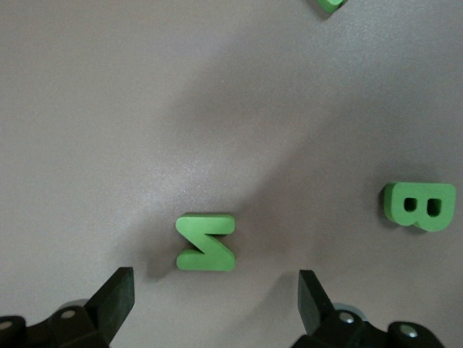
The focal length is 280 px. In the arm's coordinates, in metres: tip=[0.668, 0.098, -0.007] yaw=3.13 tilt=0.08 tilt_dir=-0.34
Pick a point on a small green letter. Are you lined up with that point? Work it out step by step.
Small green letter: pixel (425, 206)
Spot straight below the gripper: (216, 283)
Gap right in the picture ≈ 0.110 m
Gap up in the picture ≈ 0.047 m
Picture right, in the arm's axes = (cos(yaw), sin(yaw)) = (cos(3.13), sin(3.13)) = (-1.000, 0.012)
Picture up, in the arm's axes = (-sin(yaw), cos(yaw)) = (-0.012, -1.000)
Move = gap right × picture right + gap up × picture up = 0.110 × (-1.000, 0.012) + 0.047 × (-0.012, -1.000) = (-0.111, -0.046) m
New position = tip + move = (0.668, 0.098) + (-0.111, -0.046) = (0.557, 0.052) m
Length of the move = √((-0.111)² + (-0.046)²) = 0.120 m
Lined up (within 0.02 m)? 0.120 ≥ 0.02, so no
